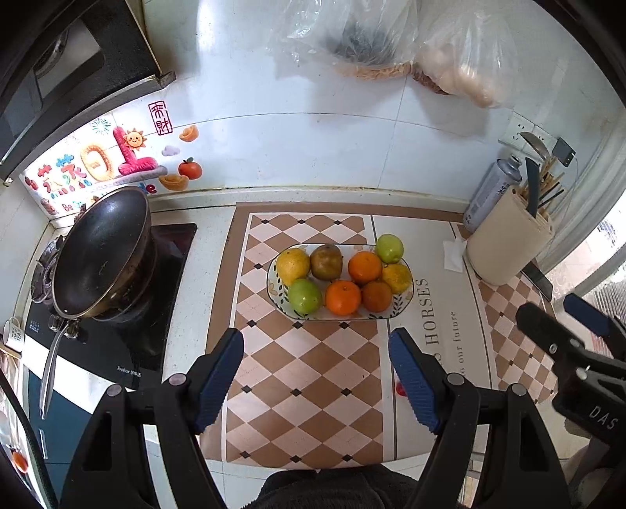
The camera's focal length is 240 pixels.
Determine the physical width of the brown fruit at [327, 259]. A rough figure will do. About 55 mm
Need depth of the brown fruit at [327, 259] from the camera. A rough figure will do. About 408 mm
I want to know how far the patterned plate is from the camera. A rough figure will do. About 428 mm
If I drew a straight line from the patterned plate at [277, 290] to the brown fruit at [327, 259], how long would it be? A rough figure will do. About 107 mm
Estimate the true distance between the pan at [122, 225] and the black cooktop at [125, 354]. A rough figure will do. About 284 mm
How far is the pan at [122, 225] from me, looking through this camera? A rough figure will do. About 410 mm
